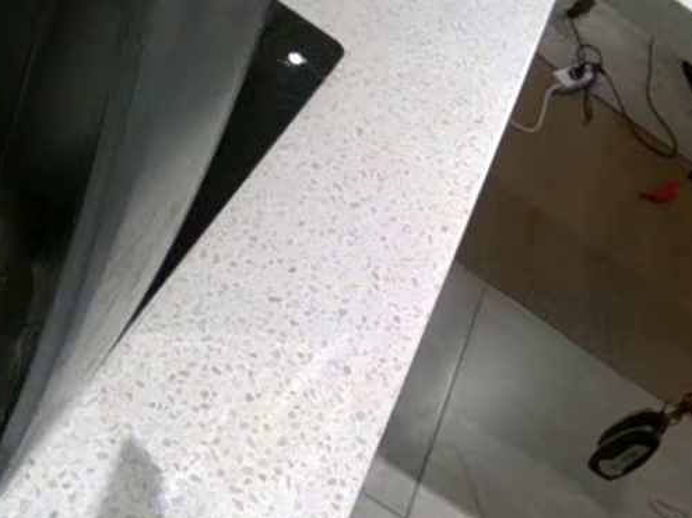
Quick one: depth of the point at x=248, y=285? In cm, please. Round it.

roughly 35 cm

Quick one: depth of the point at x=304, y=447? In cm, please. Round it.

roughly 32 cm

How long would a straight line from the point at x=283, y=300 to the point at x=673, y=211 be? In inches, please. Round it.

roughly 80 in

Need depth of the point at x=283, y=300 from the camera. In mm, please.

roughly 355 mm

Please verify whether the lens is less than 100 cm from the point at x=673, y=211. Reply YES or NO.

NO

